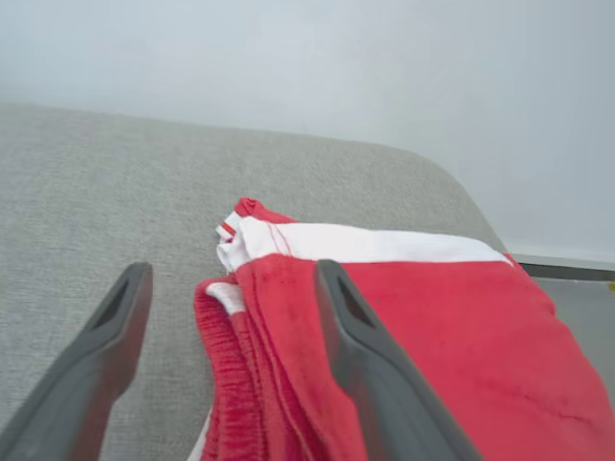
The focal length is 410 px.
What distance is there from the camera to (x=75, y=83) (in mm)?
453

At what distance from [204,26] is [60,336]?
15.14 inches

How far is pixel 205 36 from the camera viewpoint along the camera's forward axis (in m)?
0.449

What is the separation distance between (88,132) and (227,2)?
0.743ft

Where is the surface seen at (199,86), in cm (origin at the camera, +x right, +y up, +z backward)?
(-13.0, 17.3, -48.2)

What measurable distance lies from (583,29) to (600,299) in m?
0.566

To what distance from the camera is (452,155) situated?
0.606m

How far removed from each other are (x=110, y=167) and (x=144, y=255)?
0.090m

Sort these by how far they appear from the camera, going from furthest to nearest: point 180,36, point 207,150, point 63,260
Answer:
point 180,36, point 207,150, point 63,260

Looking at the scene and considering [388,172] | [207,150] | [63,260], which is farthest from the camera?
[388,172]

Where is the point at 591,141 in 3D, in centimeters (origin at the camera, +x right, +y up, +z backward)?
(39.1, 12.3, -62.3)

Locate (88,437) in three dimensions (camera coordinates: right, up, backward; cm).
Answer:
(-3.7, -3.5, -6.1)

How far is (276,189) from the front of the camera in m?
0.304

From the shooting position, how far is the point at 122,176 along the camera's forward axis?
0.265 meters

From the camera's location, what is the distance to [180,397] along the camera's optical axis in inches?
6.62

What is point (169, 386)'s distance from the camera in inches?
6.68

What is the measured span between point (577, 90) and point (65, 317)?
636mm

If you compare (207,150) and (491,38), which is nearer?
(207,150)

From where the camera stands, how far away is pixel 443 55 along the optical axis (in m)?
0.508

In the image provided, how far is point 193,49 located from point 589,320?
0.832 metres

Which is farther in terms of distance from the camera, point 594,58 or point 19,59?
point 594,58

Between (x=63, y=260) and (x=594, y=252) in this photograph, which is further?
(x=594, y=252)

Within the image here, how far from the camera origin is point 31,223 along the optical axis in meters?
0.212
